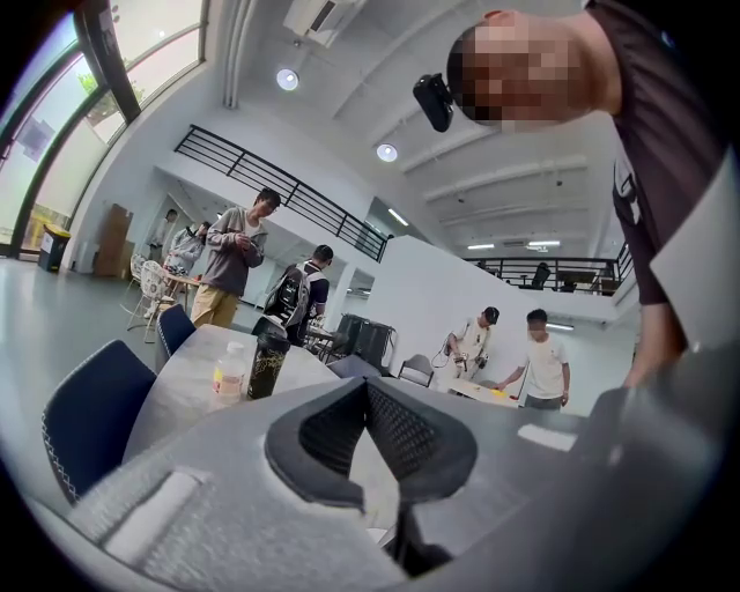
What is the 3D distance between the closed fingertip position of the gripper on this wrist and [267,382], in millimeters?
436

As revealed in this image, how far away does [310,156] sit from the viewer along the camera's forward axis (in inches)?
144.28

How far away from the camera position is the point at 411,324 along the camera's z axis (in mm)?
3522

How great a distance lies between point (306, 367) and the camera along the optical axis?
2.618 feet

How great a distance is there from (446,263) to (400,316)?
1507mm

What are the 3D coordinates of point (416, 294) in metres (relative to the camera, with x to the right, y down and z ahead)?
(1.054, 0.012, 3.684)

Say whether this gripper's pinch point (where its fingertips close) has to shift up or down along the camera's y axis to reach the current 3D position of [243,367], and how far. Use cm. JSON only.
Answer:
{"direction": "down", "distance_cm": 13.4}

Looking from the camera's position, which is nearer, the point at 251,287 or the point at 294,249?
the point at 294,249

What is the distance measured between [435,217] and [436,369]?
18.558ft

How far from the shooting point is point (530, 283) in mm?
3468

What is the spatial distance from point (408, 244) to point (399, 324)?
210.9cm

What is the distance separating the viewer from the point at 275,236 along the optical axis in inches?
163.58

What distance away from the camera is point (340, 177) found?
13.846 feet

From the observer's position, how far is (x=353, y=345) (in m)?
3.616

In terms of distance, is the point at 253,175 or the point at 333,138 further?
the point at 333,138

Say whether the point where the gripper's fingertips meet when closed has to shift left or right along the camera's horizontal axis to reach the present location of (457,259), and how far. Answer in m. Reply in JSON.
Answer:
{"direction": "right", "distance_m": 1.788}

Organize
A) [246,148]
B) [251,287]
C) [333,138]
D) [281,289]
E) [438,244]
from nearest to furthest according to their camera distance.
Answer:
1. [281,289]
2. [246,148]
3. [333,138]
4. [251,287]
5. [438,244]

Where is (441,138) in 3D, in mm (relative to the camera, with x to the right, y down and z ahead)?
(1917, -4087, 3477)

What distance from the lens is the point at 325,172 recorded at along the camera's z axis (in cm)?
396.5

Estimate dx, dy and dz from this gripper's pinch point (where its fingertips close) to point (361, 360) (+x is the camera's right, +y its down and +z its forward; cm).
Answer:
(-4.6, 33.0, 85.8)

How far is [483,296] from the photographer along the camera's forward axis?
2.651 m

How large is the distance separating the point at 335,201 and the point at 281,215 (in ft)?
4.902

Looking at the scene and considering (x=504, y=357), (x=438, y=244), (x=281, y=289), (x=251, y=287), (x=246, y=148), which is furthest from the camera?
(x=438, y=244)

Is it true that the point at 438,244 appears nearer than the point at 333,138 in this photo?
No

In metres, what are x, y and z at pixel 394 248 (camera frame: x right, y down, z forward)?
(0.750, -1.277, 4.746)

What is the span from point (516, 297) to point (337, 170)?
501.3 centimetres

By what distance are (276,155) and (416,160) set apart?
380.0 cm
